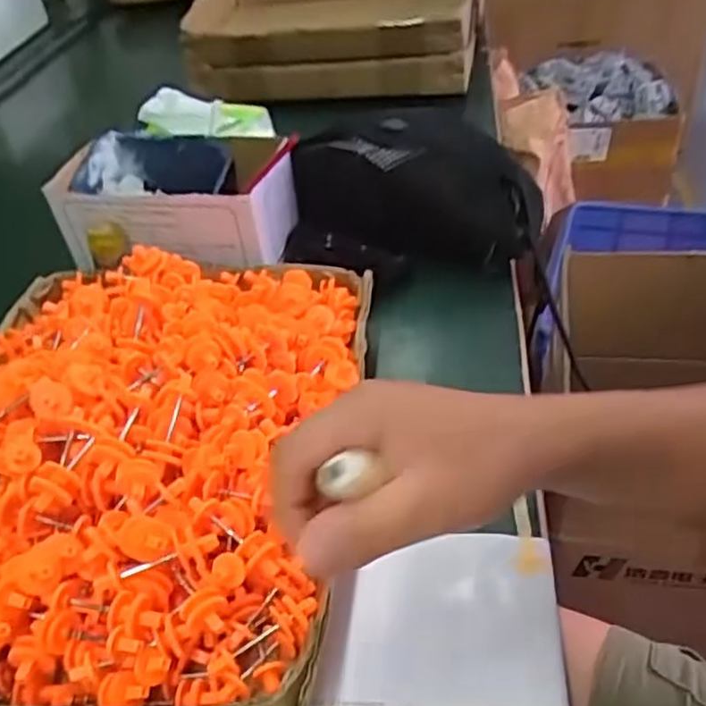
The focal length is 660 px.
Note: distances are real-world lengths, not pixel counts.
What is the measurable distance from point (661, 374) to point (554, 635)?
0.80 metres

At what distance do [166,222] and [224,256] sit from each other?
5.1 centimetres

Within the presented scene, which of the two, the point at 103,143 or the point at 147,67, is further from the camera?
the point at 147,67

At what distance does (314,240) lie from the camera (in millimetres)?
670

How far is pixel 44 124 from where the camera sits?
1297 mm

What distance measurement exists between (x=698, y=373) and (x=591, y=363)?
0.17 m

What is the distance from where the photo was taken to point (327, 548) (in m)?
0.24

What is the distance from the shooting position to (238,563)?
322 millimetres

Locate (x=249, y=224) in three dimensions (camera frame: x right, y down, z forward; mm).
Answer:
(-82, -97, 574)

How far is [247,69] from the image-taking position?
0.94m

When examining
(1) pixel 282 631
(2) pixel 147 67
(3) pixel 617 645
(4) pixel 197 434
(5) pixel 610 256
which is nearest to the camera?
(1) pixel 282 631

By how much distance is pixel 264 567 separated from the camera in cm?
33.2

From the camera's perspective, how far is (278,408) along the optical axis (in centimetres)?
41.6

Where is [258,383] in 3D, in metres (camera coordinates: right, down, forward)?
(-0.057, 0.022, 0.416)

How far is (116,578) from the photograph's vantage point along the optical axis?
315 millimetres

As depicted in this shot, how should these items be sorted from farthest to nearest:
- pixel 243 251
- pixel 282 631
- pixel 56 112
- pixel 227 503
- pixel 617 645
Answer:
pixel 56 112 > pixel 243 251 > pixel 617 645 > pixel 227 503 > pixel 282 631

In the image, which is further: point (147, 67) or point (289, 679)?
point (147, 67)

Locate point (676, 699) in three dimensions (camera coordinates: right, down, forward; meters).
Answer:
(0.218, 0.230, 0.395)

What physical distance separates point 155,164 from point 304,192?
13.9cm

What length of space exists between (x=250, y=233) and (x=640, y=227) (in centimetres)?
117.2

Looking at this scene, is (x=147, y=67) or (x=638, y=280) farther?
(x=147, y=67)

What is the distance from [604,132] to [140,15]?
106.8 centimetres

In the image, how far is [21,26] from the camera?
1302mm
